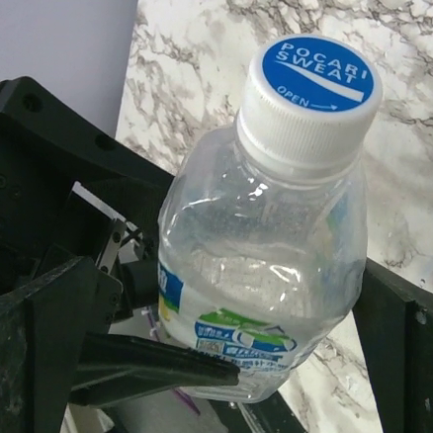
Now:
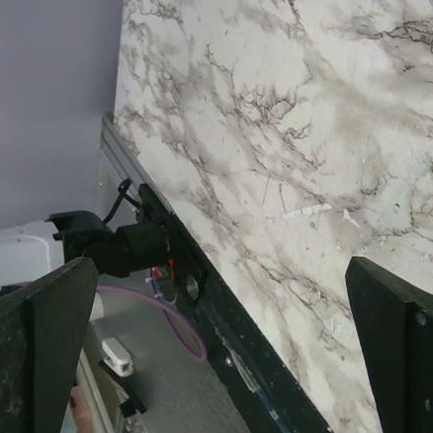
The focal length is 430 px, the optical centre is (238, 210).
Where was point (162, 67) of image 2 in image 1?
[173, 108]
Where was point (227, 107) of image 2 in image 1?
hidden
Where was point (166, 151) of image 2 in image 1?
hidden
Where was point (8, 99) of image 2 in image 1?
hidden
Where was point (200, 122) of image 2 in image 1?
hidden
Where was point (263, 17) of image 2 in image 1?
hidden
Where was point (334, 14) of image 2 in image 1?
hidden
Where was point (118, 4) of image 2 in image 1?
[125, 36]
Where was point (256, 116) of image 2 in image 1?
hidden
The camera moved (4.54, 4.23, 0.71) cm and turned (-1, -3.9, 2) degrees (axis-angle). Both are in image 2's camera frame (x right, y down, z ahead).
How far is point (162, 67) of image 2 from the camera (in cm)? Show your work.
Same point in image 1: (173, 108)
Lens distortion: small
With the camera's turn undone = (173, 108) rotated by (1, 3.9, -2) degrees = (199, 103)
Shift in x = 199 - 162 = 37 px
Pixels from centre = 199 - 238 = -39 px
Depth = (focal length * move right - pixels from centre * move ahead) / shift = (430 * 4.54 - (-39) * 0.71) / 37 = (1952.2 - (-27.69)) / 37 = 1979.89 / 37 = 53.5 cm
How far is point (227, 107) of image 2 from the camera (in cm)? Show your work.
Same point in image 1: hidden, so can't triangulate
Depth by eye ~ 42.8 cm
